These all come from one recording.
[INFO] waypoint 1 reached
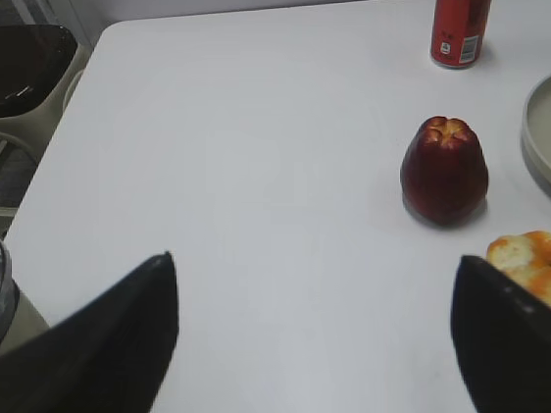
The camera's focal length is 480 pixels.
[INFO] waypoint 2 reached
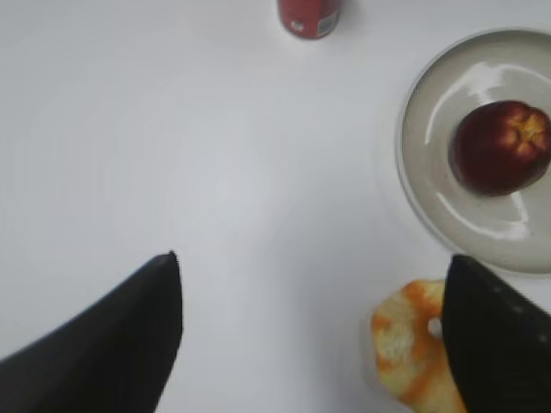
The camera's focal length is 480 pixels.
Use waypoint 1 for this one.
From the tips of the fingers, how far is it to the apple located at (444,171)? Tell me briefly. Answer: About 27.4 centimeters.
